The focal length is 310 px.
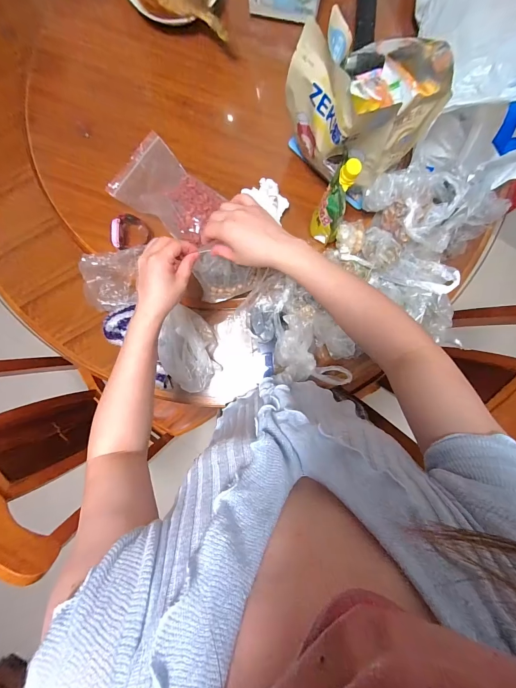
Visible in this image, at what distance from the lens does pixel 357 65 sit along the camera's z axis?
1.742 feet

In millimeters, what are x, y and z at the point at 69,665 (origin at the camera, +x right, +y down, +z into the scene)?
(-105, 179, 164)

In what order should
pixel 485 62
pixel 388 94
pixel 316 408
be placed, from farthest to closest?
pixel 485 62
pixel 388 94
pixel 316 408

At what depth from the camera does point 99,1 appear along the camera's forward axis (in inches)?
28.34

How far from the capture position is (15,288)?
0.697m

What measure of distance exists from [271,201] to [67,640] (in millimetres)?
613

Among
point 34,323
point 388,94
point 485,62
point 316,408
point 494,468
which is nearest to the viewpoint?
point 494,468

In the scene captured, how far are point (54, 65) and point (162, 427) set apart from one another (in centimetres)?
92.1

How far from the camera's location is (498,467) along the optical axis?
22.0cm

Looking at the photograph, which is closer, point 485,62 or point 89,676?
point 89,676

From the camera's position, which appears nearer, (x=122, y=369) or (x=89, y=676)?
(x=89, y=676)

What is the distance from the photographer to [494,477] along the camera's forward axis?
0.216m

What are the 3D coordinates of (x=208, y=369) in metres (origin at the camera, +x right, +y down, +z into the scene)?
(-0.098, 0.053, 0.621)

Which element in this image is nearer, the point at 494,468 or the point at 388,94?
the point at 494,468

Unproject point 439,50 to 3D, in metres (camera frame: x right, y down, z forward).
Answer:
(0.243, -0.389, 0.425)

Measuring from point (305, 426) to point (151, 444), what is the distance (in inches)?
30.10

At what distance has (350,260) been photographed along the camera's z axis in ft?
1.854

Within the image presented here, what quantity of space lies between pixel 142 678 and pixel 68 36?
3.454 feet

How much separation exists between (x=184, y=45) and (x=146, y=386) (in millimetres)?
752

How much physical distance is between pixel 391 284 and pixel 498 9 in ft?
1.566

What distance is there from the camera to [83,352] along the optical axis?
682mm

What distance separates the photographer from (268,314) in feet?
2.064

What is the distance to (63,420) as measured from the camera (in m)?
0.754
